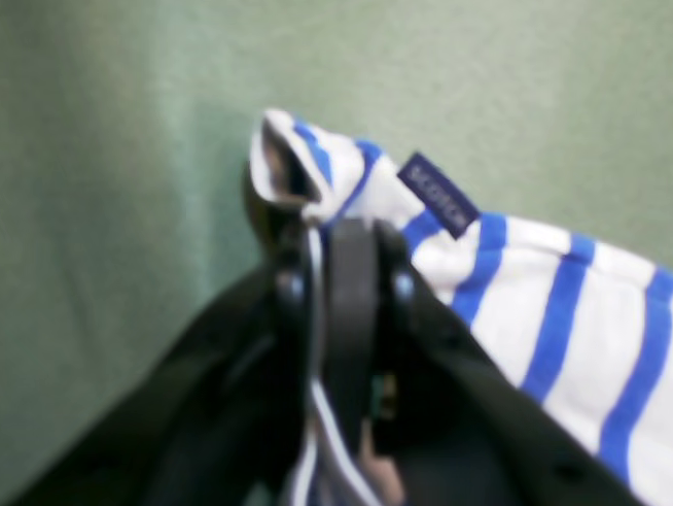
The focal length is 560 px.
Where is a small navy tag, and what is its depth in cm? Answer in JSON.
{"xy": [437, 195], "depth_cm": 12.5}
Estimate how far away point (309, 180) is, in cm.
11.4
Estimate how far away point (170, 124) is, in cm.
12.9
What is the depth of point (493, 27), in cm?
13.7
